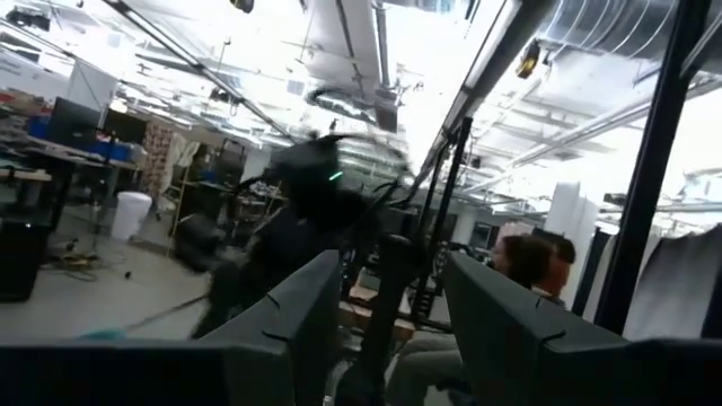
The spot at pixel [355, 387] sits 0.63 m from the camera.
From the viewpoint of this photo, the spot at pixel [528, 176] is 5.18 m away.
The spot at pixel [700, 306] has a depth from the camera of 2.22 m.
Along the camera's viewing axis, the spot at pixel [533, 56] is 3.34 m out.
